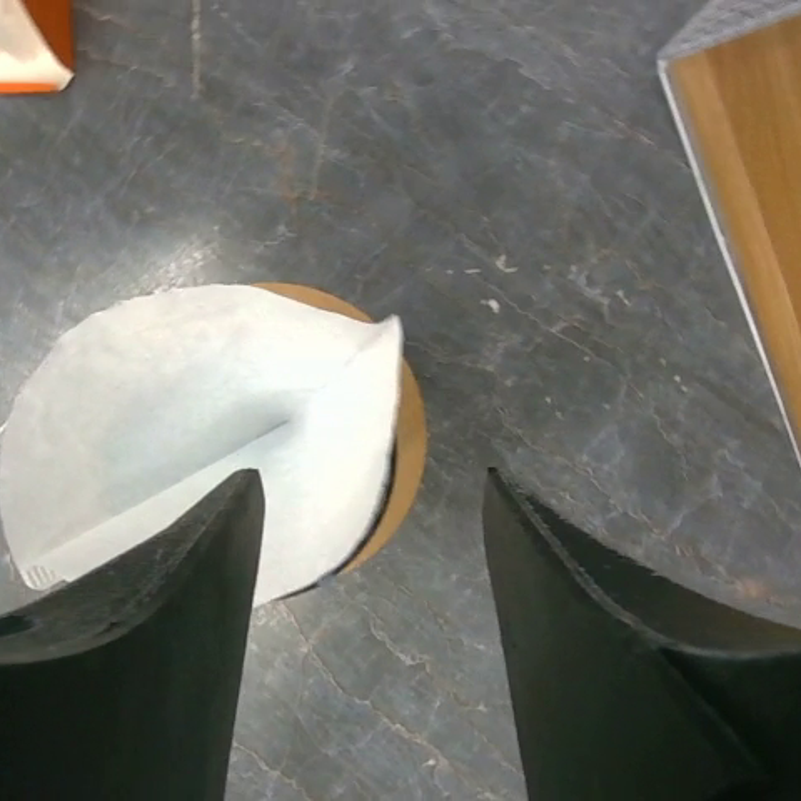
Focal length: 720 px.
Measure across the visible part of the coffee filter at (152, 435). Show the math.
Real size ≈ 14.7 cm
Edge pixels: (5, 424), (424, 457)
Size in pixels = √((424 - 5)² + (457 - 424)²) = 420 px
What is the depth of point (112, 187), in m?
0.417
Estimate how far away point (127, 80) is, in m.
0.414
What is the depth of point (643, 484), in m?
0.428
